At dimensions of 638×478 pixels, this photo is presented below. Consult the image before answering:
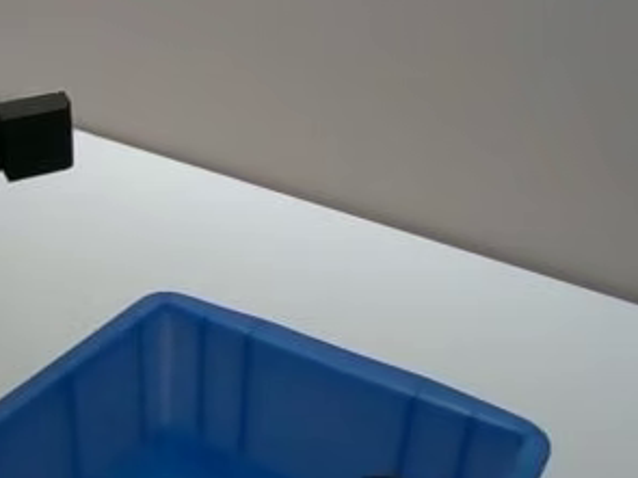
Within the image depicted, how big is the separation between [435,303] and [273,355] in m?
0.192

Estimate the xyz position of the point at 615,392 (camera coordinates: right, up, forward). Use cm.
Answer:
(15.4, -8.1, 45.8)

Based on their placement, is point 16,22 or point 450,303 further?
point 16,22

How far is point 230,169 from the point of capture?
662 millimetres

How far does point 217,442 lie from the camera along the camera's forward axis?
15.05 inches

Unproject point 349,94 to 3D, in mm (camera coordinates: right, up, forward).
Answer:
(19, 97, 590)

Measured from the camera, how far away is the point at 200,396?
0.378m

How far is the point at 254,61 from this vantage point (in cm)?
61.4

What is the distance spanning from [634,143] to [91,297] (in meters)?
0.328

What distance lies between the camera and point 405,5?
550mm

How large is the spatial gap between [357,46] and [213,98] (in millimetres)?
127

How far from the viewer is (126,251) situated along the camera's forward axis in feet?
1.772

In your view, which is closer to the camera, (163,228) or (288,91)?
(163,228)

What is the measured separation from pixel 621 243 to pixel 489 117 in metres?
0.111

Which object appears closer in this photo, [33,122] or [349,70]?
[33,122]

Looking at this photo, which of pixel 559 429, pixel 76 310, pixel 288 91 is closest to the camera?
pixel 559 429

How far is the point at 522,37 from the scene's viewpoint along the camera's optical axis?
0.526 meters

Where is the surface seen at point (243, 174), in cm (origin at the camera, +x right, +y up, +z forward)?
(-5.9, 4.9, 65.8)

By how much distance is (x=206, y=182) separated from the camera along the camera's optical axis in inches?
25.17

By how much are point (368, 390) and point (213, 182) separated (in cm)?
33.7

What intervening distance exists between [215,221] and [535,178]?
210 mm

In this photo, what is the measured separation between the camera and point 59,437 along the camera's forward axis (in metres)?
0.321

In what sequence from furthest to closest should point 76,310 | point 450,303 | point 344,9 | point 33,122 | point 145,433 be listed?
1. point 344,9
2. point 450,303
3. point 76,310
4. point 145,433
5. point 33,122
